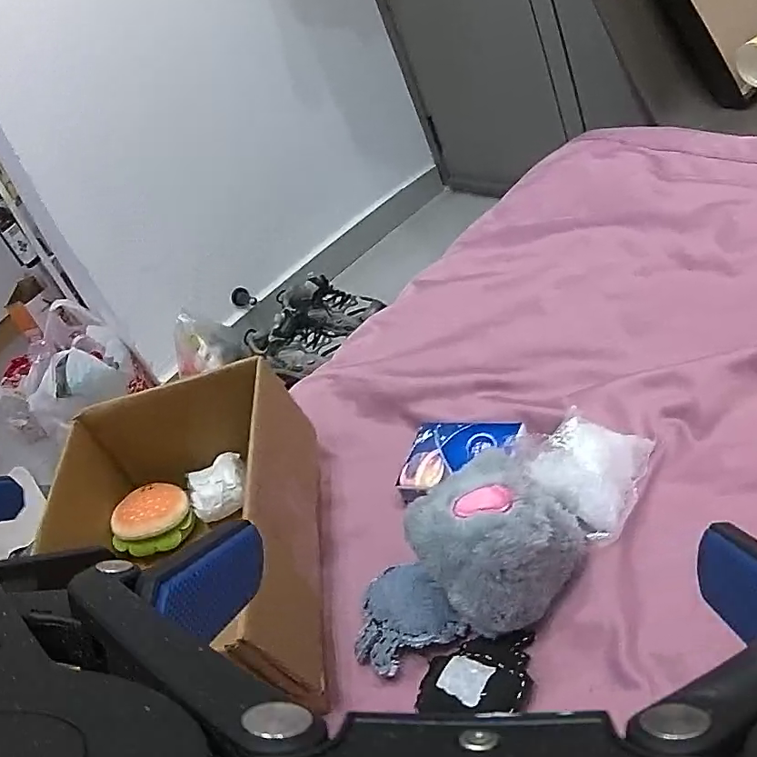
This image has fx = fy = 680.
- If the image were flipped vertically, which would be further left, the burger plush or the blue tissue pack?
= the burger plush
- If this photo were printed on thin paper and viewed through the back against a light, would the burger plush appear to the right or left of the grey fluffy toy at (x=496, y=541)?
= right
- If one arm comes in from the left edge of the photo and another from the right, which arm is nearer to the box at (x=158, y=434), right or left?
= left
- Imagine walking toward the camera from a point far beyond both objects along its line of sight. Which would you reach second, the blue tissue pack or the grey fluffy toy?
= the grey fluffy toy
